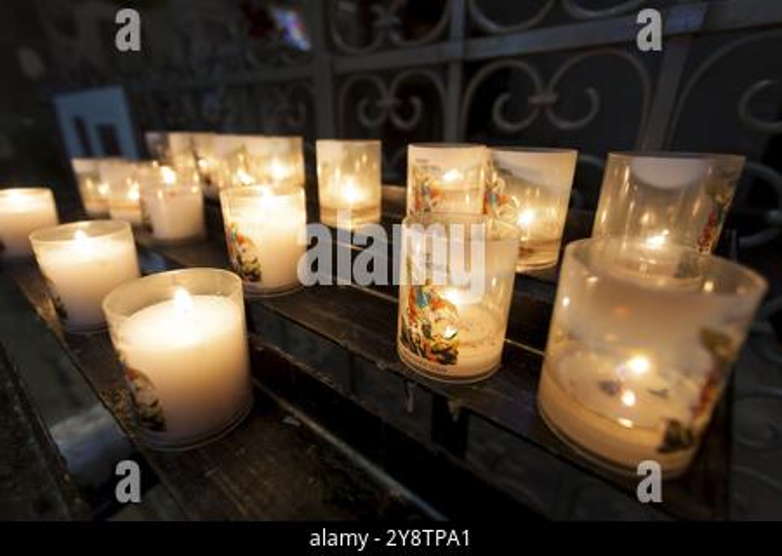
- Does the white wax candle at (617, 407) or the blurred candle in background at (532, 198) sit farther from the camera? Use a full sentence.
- Of the white wax candle at (617, 407) and the blurred candle in background at (532, 198), the more distant from the viewpoint is the blurred candle in background.
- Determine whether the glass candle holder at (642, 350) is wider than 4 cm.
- Yes.
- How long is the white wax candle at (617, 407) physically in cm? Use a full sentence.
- The length of the white wax candle at (617, 407) is about 5.5 cm.
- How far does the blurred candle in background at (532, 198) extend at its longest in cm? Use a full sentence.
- In real life, the blurred candle in background at (532, 198) is about 5.7 cm long.
